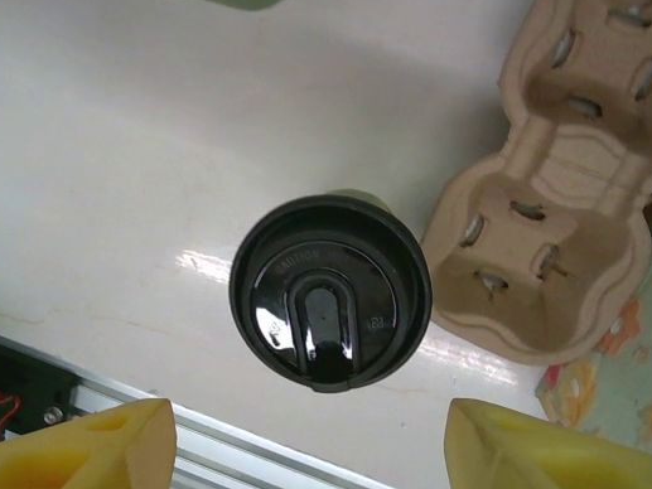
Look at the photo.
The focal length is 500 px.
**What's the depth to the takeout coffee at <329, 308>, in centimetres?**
~20.3 cm.

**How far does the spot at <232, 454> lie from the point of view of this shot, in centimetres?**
~38.0 cm.

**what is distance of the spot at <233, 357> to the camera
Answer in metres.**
~0.356 m.

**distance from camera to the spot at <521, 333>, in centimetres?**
~27.7 cm.

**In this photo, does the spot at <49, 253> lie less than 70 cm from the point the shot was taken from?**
Yes.

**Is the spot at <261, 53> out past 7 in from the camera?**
Yes.

